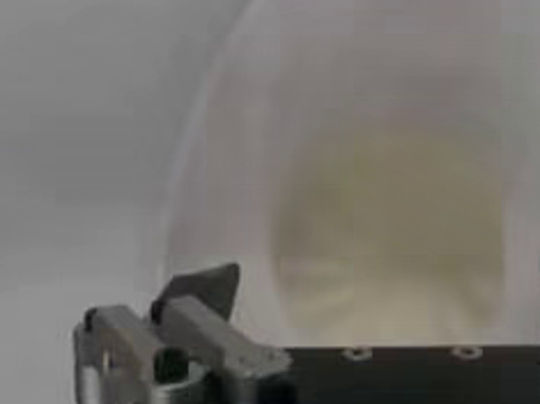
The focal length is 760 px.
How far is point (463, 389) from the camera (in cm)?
15.3
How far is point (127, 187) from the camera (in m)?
0.251
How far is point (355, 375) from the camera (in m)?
0.159
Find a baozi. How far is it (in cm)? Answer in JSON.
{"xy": [389, 221], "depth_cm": 25.8}
